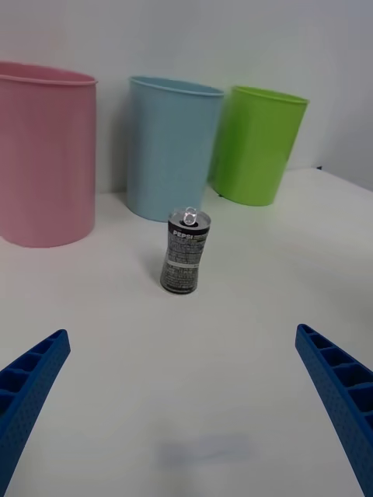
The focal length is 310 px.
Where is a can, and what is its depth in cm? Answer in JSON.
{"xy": [188, 234], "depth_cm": 34.8}
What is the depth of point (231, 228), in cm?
58.0
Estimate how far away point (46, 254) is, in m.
0.44
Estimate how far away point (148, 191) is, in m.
0.54
